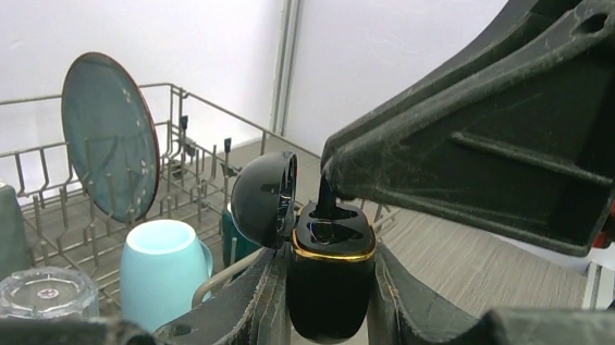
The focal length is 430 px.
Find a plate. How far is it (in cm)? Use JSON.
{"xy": [106, 115], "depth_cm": 50.9}
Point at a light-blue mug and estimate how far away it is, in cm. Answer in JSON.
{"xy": [167, 262], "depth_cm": 35.4}
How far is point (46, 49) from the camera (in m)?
0.568
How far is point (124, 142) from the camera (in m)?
0.499
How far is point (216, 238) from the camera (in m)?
0.606
